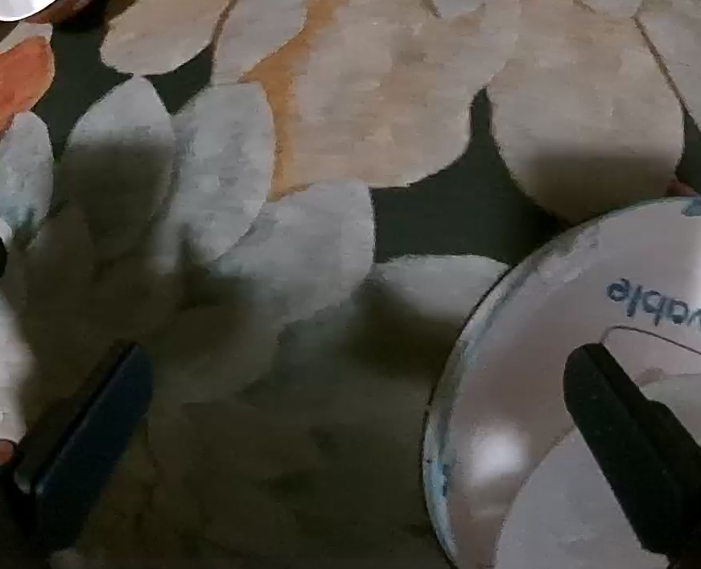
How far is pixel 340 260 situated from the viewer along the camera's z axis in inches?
9.06

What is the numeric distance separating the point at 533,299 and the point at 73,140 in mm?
261

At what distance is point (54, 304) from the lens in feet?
0.828

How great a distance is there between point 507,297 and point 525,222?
7.6 cm

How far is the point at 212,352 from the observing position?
0.781ft

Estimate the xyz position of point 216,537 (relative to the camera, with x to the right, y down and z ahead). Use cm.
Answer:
(-7.1, 13.9, 23.6)

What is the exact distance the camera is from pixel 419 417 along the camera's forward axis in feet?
0.735

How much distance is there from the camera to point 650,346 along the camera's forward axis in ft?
0.588

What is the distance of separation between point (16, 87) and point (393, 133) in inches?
10.20

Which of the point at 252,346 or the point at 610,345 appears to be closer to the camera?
the point at 610,345

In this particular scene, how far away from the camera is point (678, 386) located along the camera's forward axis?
131 millimetres

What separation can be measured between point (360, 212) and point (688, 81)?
195 mm

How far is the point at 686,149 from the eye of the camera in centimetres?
20.7

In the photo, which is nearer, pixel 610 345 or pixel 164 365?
pixel 610 345

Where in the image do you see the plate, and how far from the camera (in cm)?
(547,374), 18.1 cm

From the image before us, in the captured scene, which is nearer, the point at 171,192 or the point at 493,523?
the point at 493,523

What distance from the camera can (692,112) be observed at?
0.676 feet

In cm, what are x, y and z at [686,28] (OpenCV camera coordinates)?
(19.3, -13.8, 20.6)
